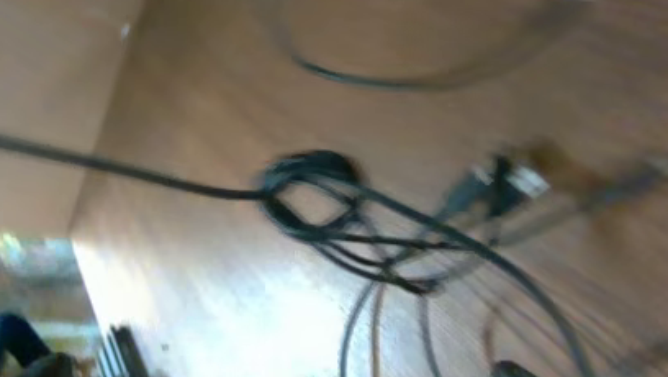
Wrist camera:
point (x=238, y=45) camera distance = 57.3 cm.
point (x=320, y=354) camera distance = 39.6 cm.
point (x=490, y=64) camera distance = 33.2 cm.
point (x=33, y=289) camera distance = 235.1 cm.
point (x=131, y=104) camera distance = 79.2 cm.
